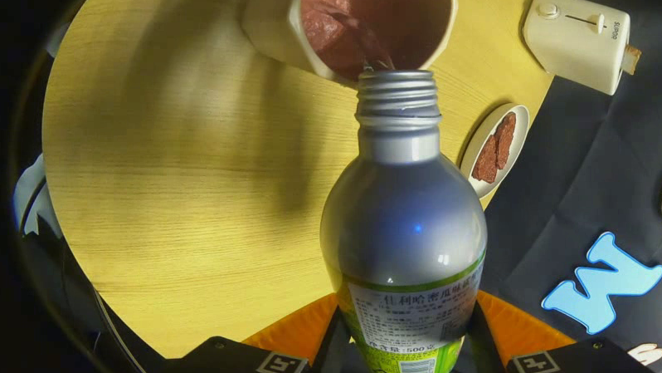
Which object lies further away from the lens, the bottle at (x=403, y=226) or point (x=229, y=316)?
point (x=229, y=316)
Between the worktop at (x=182, y=208) and the bottle at (x=403, y=226), what's the distance (meters)? Roughly is fine.
around 0.23m
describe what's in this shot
A gripper with orange parts holds a metal bottle by a pinkish-lined container on a round wooden table, with a dish of brown food and a white toaster nearby.
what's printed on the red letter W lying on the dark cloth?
The W is blue, not red.
Out of the small dish at (x=495, y=149) and the cream appliance at (x=579, y=40), which is closer in?
the cream appliance
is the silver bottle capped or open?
The bottle is open, with no cap on its threaded neck.
Please estimate how far the cream appliance at (x=579, y=40) lies from the small dish at (x=495, y=149). Give it in meters. Roughly is fine.
around 0.28m
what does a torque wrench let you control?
How tightly a fastener is turned.
